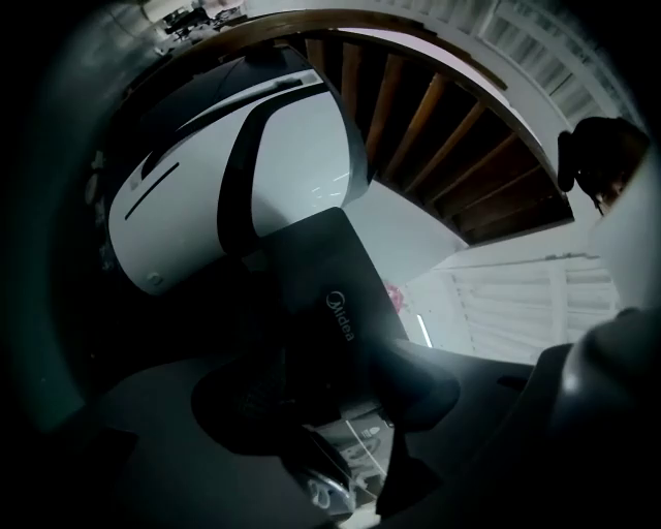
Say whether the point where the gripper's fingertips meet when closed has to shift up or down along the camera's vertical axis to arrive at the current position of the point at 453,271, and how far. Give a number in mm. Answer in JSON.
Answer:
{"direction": "down", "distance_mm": 134}

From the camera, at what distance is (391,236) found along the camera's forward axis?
1.675 metres

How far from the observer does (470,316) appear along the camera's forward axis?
203.0 centimetres

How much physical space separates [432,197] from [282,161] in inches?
65.89

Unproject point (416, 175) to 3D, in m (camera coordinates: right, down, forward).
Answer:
(0.822, -0.799, 1.285)

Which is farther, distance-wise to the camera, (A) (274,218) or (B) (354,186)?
(B) (354,186)

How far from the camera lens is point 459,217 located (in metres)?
1.492

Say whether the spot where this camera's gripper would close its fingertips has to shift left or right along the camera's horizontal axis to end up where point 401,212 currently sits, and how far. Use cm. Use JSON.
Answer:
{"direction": "right", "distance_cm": 80.0}

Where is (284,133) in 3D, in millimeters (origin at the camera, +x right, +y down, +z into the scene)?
(-108, -292, 300)

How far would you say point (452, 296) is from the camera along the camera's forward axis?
7.432 ft

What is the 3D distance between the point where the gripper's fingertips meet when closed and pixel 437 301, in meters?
3.336

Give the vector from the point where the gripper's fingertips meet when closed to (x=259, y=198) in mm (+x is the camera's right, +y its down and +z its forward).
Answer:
(-171, -190, 217)

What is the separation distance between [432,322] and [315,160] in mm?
3981

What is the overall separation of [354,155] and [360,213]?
4.474 feet

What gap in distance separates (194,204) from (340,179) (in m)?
0.367

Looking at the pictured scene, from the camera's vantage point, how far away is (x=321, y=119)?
1.017ft

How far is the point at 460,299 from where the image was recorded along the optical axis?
2196 mm

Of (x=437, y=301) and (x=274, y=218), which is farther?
(x=437, y=301)

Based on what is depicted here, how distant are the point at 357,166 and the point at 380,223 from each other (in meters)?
1.375

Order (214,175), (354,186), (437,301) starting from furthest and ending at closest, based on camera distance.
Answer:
(437,301), (354,186), (214,175)

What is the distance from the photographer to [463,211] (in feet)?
4.584

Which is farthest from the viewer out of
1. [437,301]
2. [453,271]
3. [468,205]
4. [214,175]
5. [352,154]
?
[437,301]

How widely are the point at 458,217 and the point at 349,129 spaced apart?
6.114ft

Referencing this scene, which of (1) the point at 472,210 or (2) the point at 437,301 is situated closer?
(1) the point at 472,210

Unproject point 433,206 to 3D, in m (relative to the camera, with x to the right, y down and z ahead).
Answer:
(1.217, -0.621, 1.616)

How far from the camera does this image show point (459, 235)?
1.608 metres

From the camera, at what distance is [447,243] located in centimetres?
168.1
